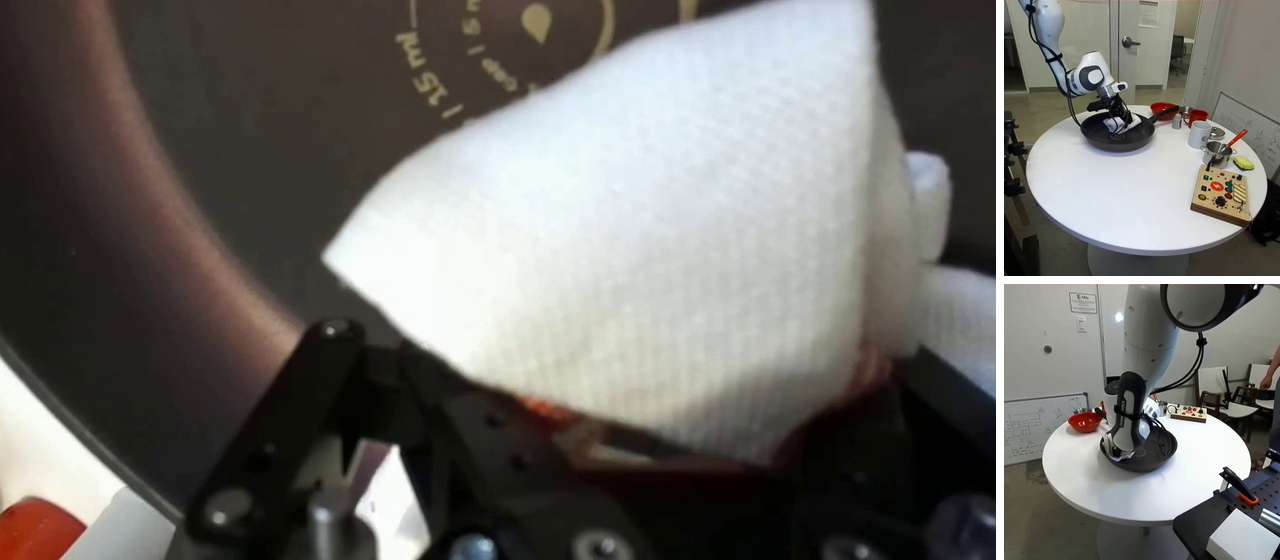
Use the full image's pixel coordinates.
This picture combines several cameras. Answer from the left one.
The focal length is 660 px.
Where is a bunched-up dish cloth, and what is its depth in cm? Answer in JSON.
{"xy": [654, 228], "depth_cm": 10.9}
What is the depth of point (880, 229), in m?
0.112
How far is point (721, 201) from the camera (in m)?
0.107
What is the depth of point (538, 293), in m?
0.112
